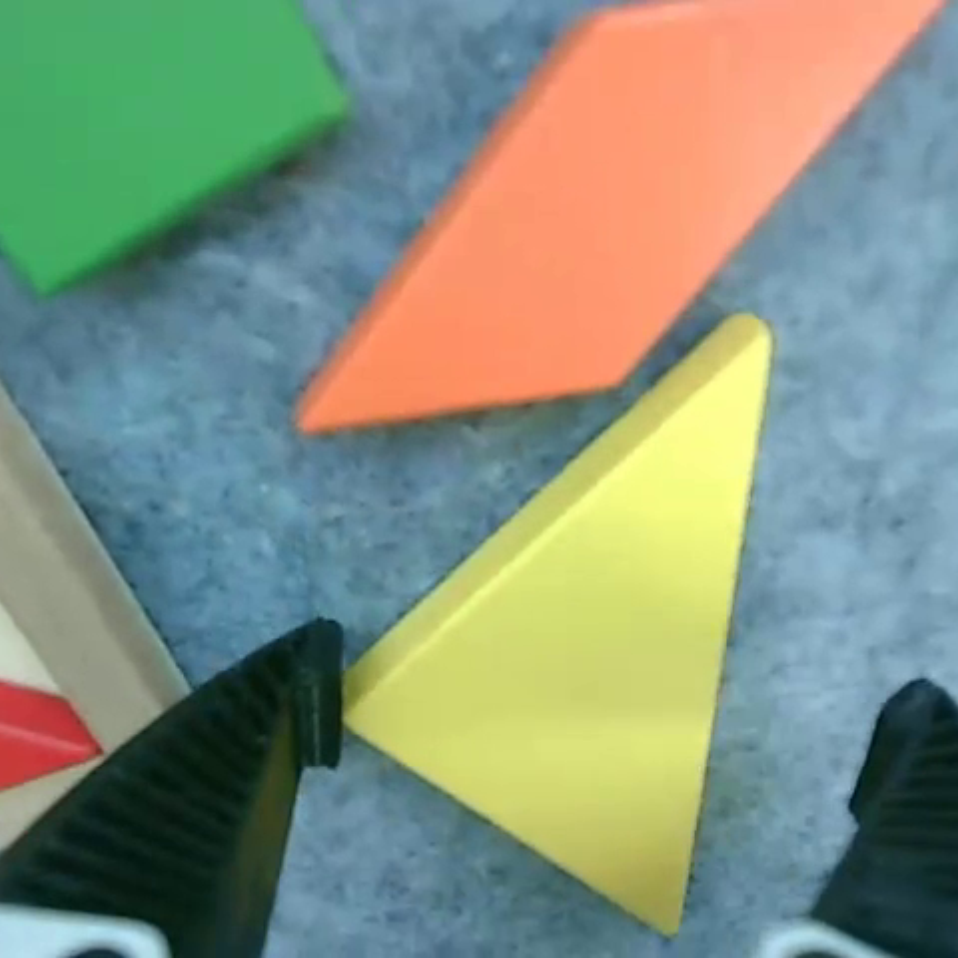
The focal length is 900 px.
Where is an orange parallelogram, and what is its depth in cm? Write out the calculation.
Location: (625, 202)
Endpoints: (505, 116), (704, 285)
Size in the image = √((704 - 505)² + (285 - 116)²) = 261 px
True size ≈ 2.5 cm
Depth = focal length · true size / size in the image = 900 · 2.5 / 261 = 8.6 cm
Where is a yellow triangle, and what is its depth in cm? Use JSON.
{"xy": [583, 649], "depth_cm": 11.0}
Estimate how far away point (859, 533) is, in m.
0.115
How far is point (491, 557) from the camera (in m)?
0.108
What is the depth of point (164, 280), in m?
0.094
